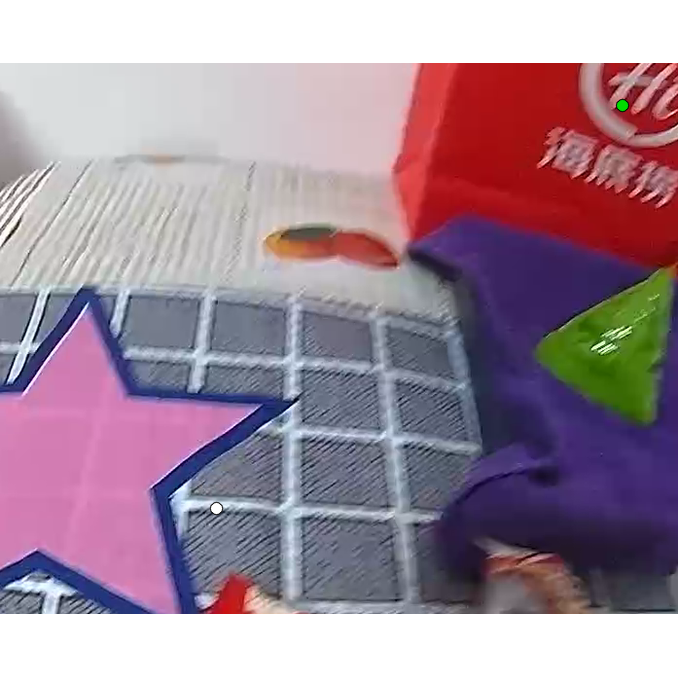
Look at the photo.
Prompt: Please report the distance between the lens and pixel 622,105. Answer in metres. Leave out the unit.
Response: 0.317

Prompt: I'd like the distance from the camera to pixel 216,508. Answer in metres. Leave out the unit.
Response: 0.212

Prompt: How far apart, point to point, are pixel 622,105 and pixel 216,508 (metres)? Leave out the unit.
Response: 0.319

